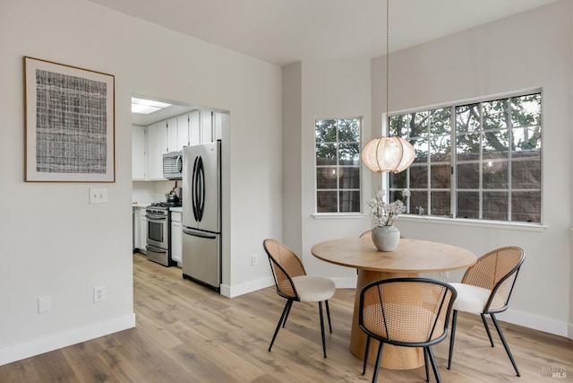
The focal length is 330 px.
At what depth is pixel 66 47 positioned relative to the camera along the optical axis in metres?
2.58

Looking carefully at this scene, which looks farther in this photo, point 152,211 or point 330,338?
point 152,211

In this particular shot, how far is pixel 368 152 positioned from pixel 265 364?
1770 millimetres

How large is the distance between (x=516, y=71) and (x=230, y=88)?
111 inches

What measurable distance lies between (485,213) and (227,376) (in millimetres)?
2811

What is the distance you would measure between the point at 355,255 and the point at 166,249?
3.71 metres

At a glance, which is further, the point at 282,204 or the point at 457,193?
the point at 282,204

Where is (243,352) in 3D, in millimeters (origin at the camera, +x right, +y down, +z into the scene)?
(-318, 1206, 2457)

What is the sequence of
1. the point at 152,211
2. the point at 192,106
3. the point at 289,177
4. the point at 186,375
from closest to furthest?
the point at 186,375 → the point at 192,106 → the point at 289,177 → the point at 152,211

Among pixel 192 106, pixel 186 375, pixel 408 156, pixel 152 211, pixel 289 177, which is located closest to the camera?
pixel 186 375

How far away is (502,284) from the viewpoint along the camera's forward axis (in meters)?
2.16

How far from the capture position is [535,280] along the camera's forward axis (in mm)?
2898

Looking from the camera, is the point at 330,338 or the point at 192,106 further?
the point at 192,106

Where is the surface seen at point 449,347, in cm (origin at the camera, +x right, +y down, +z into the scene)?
(114, 108, 228)

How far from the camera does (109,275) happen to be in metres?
2.81

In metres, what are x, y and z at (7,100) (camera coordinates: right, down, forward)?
(-1.98, -0.64, 2.33)

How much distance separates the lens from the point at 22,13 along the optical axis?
2.39 meters

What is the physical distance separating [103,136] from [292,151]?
6.92ft

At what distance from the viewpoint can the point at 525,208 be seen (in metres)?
3.03

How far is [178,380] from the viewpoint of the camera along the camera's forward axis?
211 cm

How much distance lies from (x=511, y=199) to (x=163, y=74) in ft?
11.6

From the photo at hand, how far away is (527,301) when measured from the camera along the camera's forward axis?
2.94 m

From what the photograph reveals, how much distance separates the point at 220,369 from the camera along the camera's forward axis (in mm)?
2244
